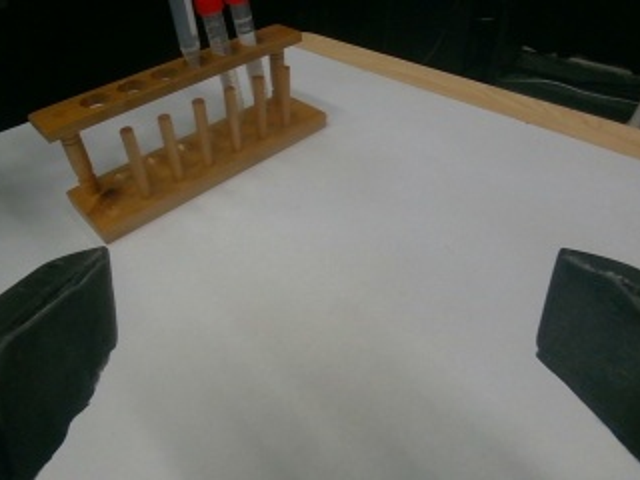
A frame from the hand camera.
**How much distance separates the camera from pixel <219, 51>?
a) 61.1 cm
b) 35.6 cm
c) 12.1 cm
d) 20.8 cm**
b

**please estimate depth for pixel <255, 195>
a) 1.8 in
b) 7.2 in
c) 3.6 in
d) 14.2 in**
d

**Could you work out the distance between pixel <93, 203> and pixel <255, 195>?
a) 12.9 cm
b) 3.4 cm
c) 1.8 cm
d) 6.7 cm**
a

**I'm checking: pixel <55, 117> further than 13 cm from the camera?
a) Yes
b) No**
a

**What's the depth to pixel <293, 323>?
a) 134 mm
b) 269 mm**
b

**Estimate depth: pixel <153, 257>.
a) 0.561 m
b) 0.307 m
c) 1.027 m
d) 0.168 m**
b

